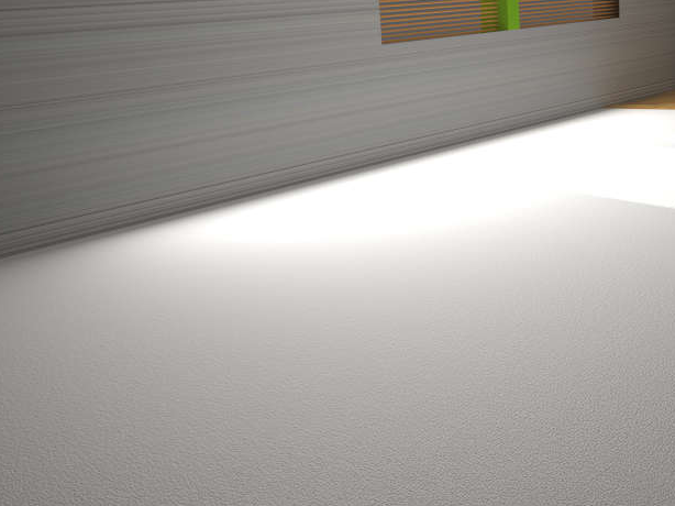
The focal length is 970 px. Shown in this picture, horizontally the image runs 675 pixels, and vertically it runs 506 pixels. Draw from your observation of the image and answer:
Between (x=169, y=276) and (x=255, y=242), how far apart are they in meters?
0.50

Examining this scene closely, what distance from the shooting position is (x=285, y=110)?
495 centimetres

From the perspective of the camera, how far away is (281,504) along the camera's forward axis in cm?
181

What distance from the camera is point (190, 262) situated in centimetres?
363

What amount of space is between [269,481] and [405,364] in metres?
0.63

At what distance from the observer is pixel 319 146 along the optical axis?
516 cm

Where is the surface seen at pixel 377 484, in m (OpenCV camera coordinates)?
(0.08, 0.43, 1.85)

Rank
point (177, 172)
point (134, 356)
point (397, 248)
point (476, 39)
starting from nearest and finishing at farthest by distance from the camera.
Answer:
point (134, 356), point (397, 248), point (177, 172), point (476, 39)

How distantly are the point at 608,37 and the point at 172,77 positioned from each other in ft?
13.4

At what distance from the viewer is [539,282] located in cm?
303

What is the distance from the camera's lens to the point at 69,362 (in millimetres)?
2664

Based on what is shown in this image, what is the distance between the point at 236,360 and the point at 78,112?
1.95 metres

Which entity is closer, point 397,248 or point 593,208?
point 397,248

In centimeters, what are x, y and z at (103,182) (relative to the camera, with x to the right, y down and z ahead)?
(-101, -31, 424)

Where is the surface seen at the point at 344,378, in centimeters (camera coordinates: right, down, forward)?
(2, 30, 238)

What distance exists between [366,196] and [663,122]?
106 inches

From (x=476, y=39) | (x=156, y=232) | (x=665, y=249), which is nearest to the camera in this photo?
(x=665, y=249)

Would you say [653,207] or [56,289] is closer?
[56,289]

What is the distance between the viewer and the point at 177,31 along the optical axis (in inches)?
174

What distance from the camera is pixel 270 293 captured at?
3.15 m

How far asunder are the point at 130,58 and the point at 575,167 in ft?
7.44

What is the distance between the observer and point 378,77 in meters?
5.43

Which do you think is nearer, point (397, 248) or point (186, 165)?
point (397, 248)
